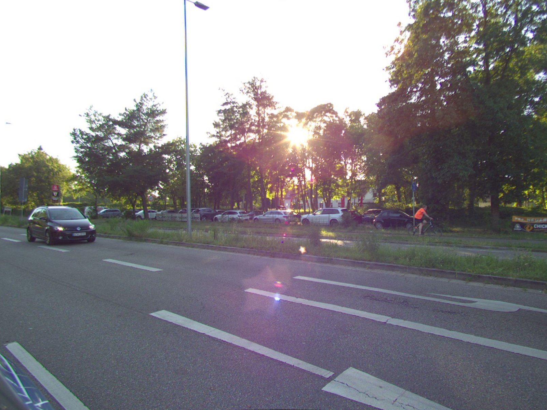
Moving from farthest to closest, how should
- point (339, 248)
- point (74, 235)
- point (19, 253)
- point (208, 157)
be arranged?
point (208, 157) > point (74, 235) > point (19, 253) > point (339, 248)

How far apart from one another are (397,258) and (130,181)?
3380cm

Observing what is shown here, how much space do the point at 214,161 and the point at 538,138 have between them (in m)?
45.7

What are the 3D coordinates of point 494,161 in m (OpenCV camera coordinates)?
(13.19, -2.53, 19.94)

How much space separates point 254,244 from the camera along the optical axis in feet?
38.6

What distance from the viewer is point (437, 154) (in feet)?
69.1

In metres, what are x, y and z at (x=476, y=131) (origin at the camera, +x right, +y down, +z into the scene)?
(11.79, -4.15, 19.44)

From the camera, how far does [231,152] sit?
5924 cm

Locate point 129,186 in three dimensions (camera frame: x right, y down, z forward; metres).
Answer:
(-17.50, -2.19, 41.94)

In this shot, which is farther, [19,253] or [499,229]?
[499,229]

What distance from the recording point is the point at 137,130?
40.2 m

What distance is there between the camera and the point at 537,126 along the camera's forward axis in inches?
771

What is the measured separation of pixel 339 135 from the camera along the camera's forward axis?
1752 inches

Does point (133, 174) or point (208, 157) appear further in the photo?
point (208, 157)

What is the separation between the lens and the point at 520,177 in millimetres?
21066

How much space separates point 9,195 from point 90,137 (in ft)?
167

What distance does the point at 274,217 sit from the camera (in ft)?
113

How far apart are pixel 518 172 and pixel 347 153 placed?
3267 cm

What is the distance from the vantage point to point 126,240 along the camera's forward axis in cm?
1589

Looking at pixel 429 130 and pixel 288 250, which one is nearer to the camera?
pixel 288 250

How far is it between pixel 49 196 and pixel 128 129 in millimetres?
38705

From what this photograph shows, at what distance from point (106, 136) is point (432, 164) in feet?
118

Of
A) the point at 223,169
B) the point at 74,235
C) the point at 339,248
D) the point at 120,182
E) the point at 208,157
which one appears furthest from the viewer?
the point at 208,157
